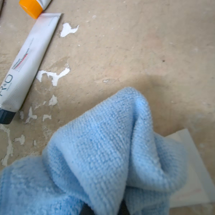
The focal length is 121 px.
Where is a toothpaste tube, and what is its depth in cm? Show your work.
Location: (25, 68)
Edge pixels: (14, 60), (36, 72)
Apparent size = √((36 - 14)² + (72 - 60)²) = 25 px
Actual size ≈ 3.5 cm
Depth = focal length × actual size / apparent size = 121 × 3.5 / 25 = 16.9 cm
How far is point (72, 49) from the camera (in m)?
0.165
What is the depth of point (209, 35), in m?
0.105
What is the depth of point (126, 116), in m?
0.078
